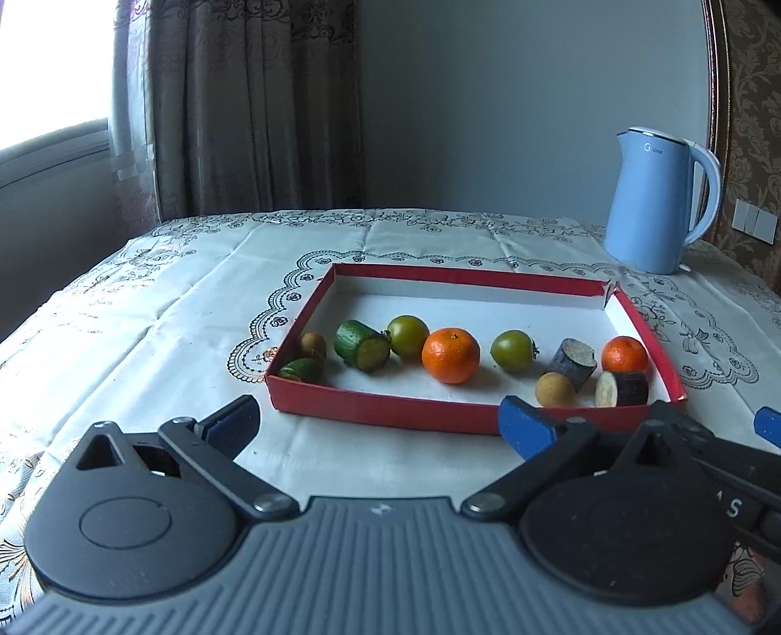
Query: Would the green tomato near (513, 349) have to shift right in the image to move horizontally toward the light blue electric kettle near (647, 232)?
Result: yes
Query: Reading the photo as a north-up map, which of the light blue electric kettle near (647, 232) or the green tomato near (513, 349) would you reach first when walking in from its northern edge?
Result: the light blue electric kettle
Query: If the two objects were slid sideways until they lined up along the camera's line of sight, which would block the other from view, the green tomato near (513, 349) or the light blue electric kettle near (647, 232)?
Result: the green tomato
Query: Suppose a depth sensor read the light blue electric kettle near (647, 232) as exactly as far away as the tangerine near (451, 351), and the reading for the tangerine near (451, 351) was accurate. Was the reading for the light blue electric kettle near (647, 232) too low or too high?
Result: too low
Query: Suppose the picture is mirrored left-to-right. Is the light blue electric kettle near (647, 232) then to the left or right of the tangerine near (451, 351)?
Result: left
